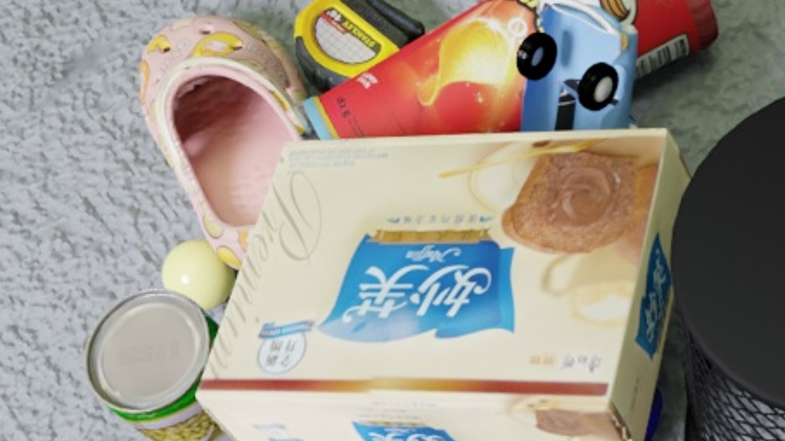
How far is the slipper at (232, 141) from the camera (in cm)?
88.4
